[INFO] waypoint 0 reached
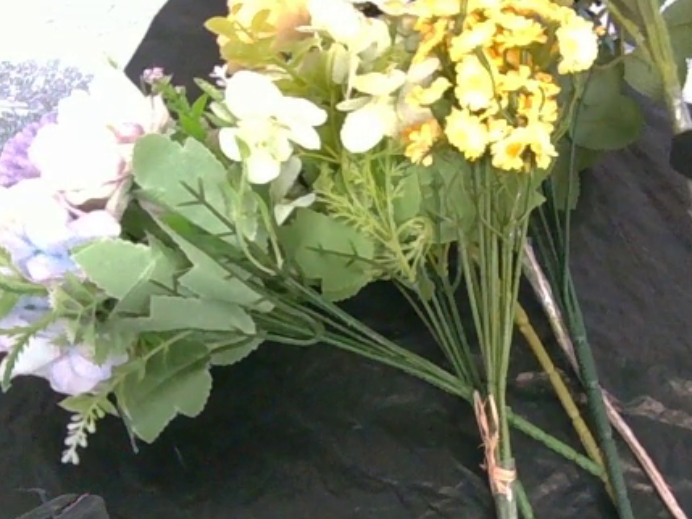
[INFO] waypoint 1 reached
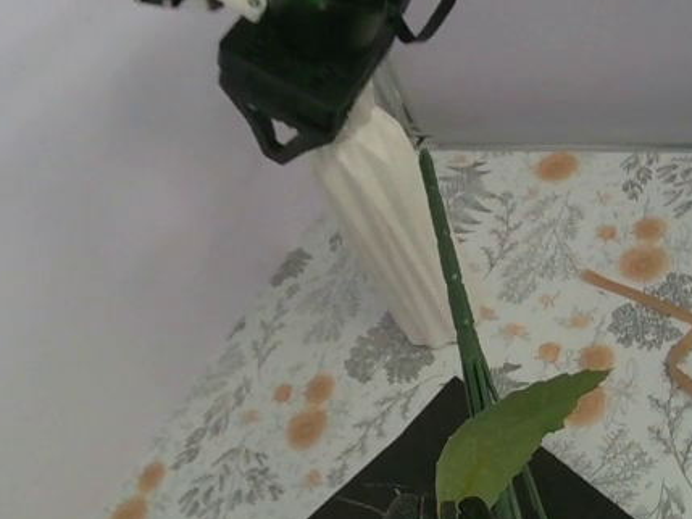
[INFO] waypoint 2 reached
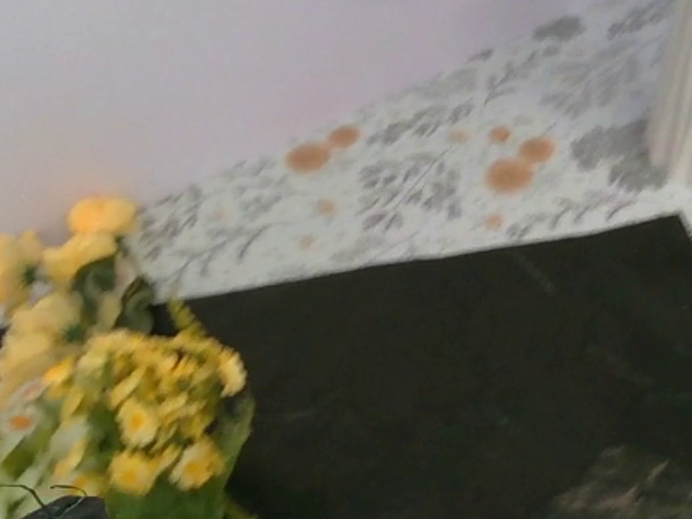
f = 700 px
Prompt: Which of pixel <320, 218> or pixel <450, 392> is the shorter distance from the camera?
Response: Of pixel <320, 218> and pixel <450, 392>, the camera is closer to pixel <450, 392>.

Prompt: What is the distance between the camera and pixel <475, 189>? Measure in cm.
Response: Along the camera's viewing axis, pixel <475, 189> is 58.0 cm out.

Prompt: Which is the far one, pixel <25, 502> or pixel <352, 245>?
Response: Comparing pixel <352, 245> and pixel <25, 502>, the more distant object is pixel <352, 245>.

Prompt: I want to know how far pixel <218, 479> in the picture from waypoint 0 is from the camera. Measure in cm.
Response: The camera sees pixel <218, 479> in the picture from waypoint 0 at a depth of 32.0 cm.

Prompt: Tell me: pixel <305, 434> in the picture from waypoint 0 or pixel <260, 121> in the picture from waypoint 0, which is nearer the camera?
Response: Looking at pixel <305, 434> in the picture from waypoint 0 and pixel <260, 121> in the picture from waypoint 0, the camera sits closer to pixel <260, 121> in the picture from waypoint 0.

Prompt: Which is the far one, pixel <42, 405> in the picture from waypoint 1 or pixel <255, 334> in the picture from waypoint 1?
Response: Of pixel <42, 405> in the picture from waypoint 1 and pixel <255, 334> in the picture from waypoint 1, the one with the larger depth is pixel <255, 334> in the picture from waypoint 1.

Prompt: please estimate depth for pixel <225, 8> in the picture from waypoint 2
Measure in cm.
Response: Pixel <225, 8> in the picture from waypoint 2 is at a depth of 55.6 cm.

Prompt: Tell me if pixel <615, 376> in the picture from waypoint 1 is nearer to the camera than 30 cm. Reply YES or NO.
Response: NO

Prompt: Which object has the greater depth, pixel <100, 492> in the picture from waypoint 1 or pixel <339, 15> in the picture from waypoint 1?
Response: Between pixel <100, 492> in the picture from waypoint 1 and pixel <339, 15> in the picture from waypoint 1, the object deeper in the scene is pixel <100, 492> in the picture from waypoint 1.

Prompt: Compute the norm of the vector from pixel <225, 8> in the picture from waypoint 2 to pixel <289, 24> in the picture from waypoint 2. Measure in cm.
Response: Pixel <225, 8> in the picture from waypoint 2 and pixel <289, 24> in the picture from waypoint 2 sit about 5.6 cm from each other.

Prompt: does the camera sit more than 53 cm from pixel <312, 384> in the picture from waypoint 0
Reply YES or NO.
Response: NO

